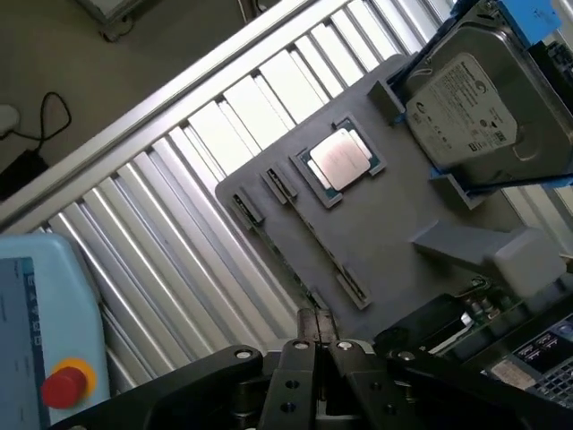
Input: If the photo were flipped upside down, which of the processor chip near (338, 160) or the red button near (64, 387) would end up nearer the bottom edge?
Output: the processor chip
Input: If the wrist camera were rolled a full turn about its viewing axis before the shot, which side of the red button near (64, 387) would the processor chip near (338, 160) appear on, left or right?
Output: right
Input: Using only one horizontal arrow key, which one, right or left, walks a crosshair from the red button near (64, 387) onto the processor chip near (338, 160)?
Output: right
